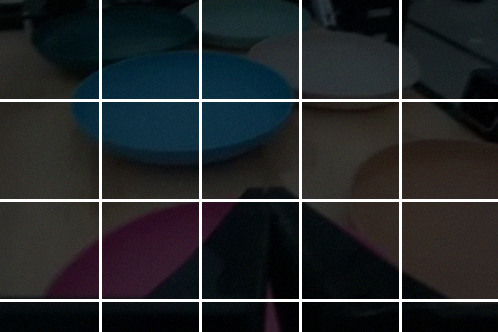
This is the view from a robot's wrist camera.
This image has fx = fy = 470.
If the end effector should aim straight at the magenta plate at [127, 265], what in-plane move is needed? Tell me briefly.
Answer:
That's 7.1 cm to the left and 11.0 cm down.
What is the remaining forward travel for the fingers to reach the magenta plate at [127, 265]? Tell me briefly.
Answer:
Around 13.1 cm to go.
